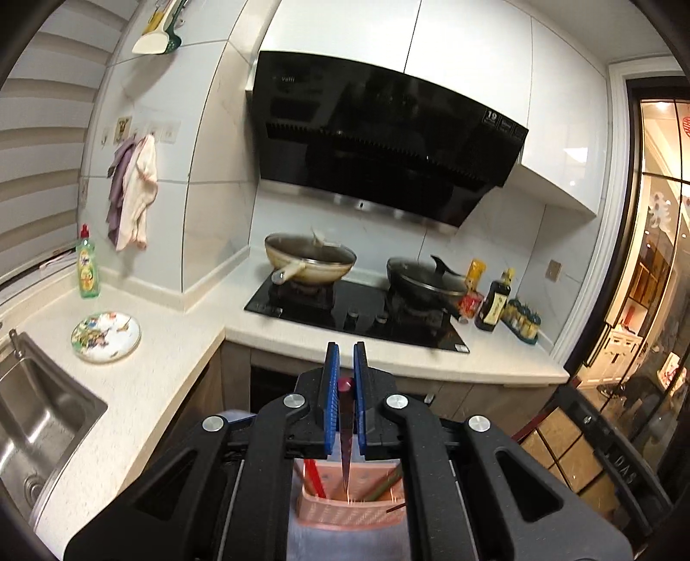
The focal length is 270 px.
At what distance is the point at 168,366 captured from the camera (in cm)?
45.7

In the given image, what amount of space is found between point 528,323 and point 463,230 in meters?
0.55

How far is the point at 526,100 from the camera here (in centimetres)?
59.6

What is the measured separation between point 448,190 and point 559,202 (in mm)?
595

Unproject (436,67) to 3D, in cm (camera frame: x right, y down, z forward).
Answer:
(27.9, -65.3, 58.3)

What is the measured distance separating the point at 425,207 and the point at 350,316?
0.56 meters

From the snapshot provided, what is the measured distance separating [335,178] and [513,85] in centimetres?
78.1

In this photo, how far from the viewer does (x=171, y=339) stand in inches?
21.10

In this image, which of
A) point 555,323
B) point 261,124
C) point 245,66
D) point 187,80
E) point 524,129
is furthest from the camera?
point 555,323

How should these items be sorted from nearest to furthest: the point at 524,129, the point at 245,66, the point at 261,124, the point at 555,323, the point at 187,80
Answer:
1. the point at 187,80
2. the point at 245,66
3. the point at 524,129
4. the point at 261,124
5. the point at 555,323

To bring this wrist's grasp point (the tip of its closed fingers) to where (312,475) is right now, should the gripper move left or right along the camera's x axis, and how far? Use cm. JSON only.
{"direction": "left", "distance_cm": 4.4}

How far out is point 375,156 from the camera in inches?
35.25

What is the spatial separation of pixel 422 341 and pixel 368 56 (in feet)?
3.02

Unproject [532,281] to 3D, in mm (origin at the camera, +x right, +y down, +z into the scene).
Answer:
(1000, 8, 1169)

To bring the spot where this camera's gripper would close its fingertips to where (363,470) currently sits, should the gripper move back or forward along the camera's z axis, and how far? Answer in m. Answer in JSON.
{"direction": "forward", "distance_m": 0.178}

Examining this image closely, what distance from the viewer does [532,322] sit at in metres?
0.99

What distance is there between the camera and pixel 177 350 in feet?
1.68

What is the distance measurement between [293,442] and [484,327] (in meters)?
1.15

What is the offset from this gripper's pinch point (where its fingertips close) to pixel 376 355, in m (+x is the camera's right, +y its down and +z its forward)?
(0.086, 0.175, 0.586)

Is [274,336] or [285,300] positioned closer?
[274,336]

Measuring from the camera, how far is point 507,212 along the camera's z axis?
1.14 m

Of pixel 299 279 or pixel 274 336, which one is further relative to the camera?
pixel 299 279

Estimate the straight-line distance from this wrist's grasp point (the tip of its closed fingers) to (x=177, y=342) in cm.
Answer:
58.4

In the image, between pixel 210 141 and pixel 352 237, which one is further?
pixel 352 237

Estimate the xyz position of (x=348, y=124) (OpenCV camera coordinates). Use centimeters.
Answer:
(0.8, -48.1, 71.9)

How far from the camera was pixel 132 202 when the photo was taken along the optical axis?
1.625ft

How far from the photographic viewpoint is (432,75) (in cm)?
59.5
